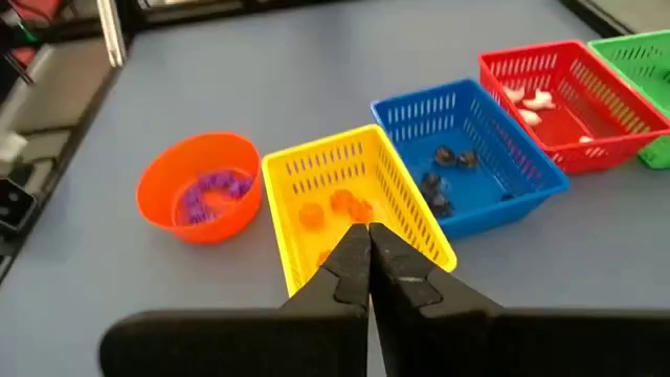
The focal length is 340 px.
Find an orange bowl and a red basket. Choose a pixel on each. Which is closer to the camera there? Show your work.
Orange bowl: at (158, 204), depth ~ 33.2 cm
Red basket: at (534, 65), depth ~ 37.7 cm
Comparison: 33.2 < 37.7
Closer to the camera: orange bowl
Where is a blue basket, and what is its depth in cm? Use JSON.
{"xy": [434, 109], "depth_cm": 35.3}
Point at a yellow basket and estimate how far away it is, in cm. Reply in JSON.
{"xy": [326, 161], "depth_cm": 31.9}
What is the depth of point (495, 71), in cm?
37.9
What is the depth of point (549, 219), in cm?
29.6
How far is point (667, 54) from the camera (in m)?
0.37
